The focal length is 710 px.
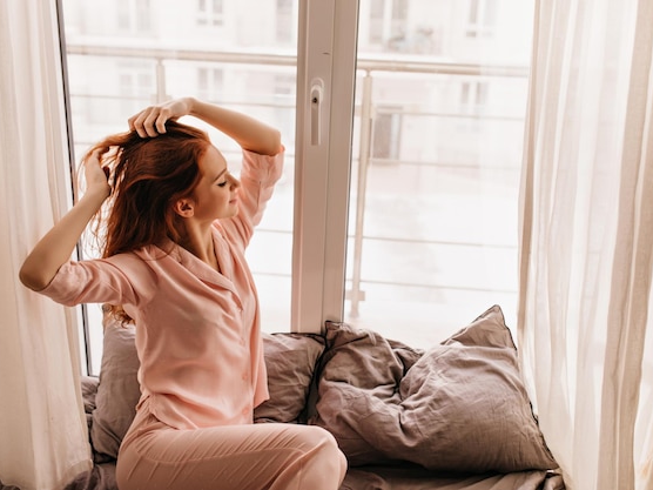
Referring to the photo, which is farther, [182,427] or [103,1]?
[103,1]

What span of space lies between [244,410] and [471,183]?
2.64 feet

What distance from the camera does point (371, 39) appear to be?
1.74 metres

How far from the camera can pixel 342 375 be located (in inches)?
70.7

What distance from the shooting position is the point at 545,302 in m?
1.54

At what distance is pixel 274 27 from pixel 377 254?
2.14ft

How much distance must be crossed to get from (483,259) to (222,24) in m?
0.90

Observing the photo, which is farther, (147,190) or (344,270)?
(344,270)

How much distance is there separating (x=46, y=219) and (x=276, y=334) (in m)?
0.67

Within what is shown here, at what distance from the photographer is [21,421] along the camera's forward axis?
1.61 m

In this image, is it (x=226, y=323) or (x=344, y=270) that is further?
(x=344, y=270)

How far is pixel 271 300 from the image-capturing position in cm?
199

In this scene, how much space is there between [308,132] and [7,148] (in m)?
0.68

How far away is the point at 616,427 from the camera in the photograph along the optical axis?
1348mm

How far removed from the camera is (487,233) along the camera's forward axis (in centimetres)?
187

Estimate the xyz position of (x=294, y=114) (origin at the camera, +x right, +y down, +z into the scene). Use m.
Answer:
(-0.08, -0.33, 1.80)

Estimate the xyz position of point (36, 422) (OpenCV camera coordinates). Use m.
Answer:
(-0.64, 0.39, 1.58)

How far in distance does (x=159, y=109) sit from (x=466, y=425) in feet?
3.17

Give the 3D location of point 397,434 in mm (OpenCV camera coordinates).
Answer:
(164, 437, 1644)

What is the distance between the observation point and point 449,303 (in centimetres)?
197

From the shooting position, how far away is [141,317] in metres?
1.47
